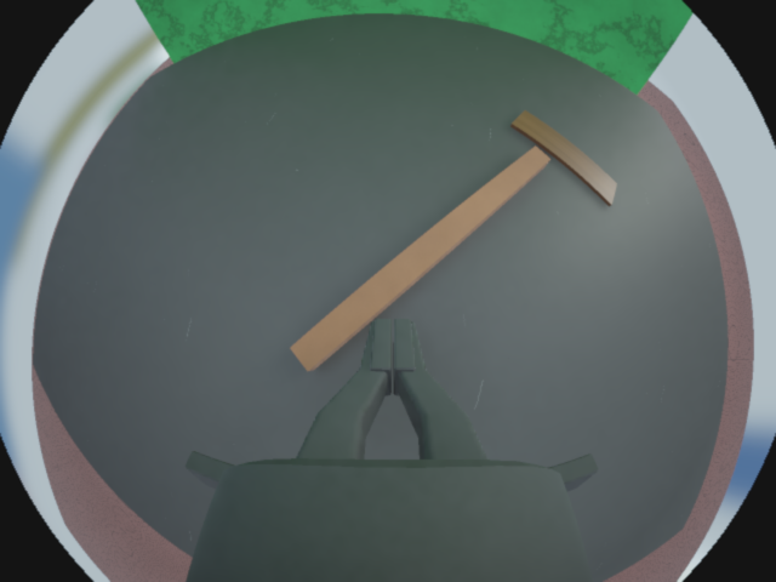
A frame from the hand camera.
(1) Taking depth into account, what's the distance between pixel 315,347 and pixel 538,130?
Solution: about 23 centimetres
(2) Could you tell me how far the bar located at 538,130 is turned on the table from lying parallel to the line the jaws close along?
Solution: about 40 degrees
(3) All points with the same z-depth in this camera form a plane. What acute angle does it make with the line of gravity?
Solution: about 77 degrees
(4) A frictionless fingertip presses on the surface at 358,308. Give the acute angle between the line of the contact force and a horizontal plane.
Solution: about 90 degrees
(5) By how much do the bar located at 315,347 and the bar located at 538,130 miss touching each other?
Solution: about 2 centimetres
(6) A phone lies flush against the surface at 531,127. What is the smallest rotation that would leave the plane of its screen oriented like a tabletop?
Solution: about 1 degree
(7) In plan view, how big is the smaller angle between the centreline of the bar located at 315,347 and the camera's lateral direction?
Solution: about 41 degrees
